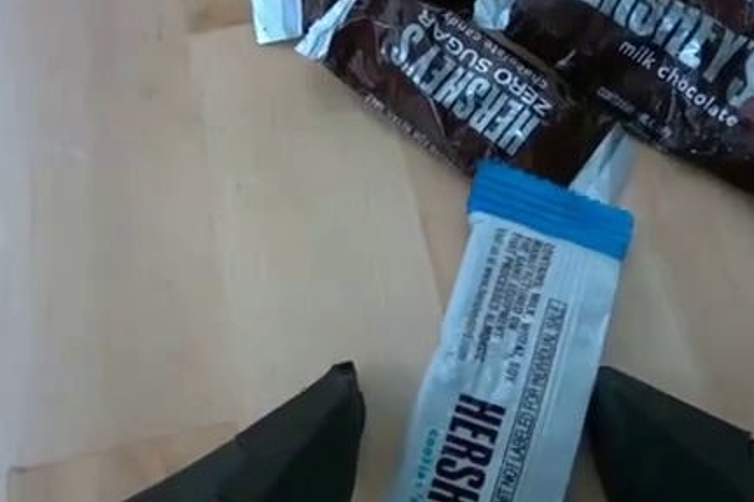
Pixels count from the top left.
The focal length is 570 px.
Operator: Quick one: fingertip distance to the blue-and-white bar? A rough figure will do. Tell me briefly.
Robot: The fingertips are 1 centimetre from the blue-and-white bar.
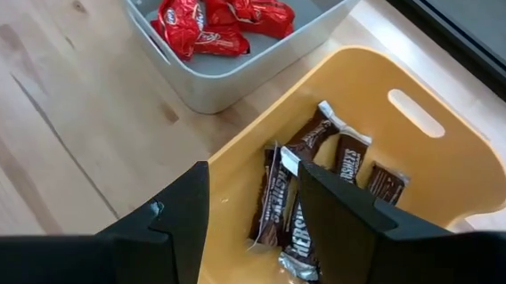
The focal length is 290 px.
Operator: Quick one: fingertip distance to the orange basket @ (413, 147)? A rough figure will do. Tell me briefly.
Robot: The fingertips are 17 centimetres from the orange basket @ (413, 147).
